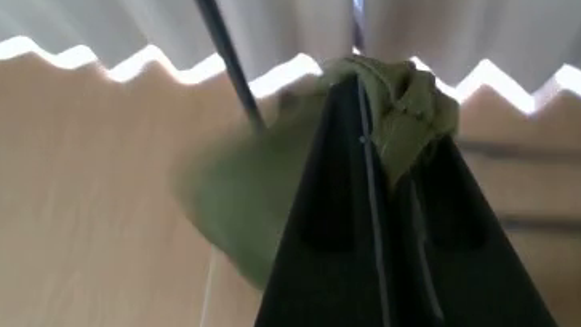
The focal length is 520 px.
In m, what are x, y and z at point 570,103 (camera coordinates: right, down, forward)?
(0.629, -0.134, 1.113)

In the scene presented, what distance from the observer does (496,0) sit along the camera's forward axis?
849 mm

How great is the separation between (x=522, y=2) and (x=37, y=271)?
1108mm

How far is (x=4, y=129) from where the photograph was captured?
127.6cm

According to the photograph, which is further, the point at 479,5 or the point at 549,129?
the point at 549,129

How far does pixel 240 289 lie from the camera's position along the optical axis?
1.112 metres

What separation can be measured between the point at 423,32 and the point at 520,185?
0.400 metres

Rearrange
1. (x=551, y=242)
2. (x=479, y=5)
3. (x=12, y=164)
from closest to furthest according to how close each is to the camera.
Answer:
(x=479, y=5)
(x=551, y=242)
(x=12, y=164)

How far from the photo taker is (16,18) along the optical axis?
3.772 ft

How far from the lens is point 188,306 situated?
1.110 m

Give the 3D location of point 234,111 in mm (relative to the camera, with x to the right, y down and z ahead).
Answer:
(-129, -123, 1221)

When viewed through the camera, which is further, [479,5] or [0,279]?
[0,279]

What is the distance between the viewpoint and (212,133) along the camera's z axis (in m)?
1.212

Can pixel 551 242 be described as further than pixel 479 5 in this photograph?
Yes

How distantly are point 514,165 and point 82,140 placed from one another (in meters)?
0.978

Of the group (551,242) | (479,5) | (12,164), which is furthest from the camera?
(12,164)

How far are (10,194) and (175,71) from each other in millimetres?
456

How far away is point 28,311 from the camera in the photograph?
3.758 ft

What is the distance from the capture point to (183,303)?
111.3 centimetres

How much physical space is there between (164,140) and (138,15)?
0.287 m

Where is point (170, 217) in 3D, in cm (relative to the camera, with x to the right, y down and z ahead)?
(-25.8, 11.3, 116.8)

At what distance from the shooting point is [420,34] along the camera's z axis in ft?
3.209

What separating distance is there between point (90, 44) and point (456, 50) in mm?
821
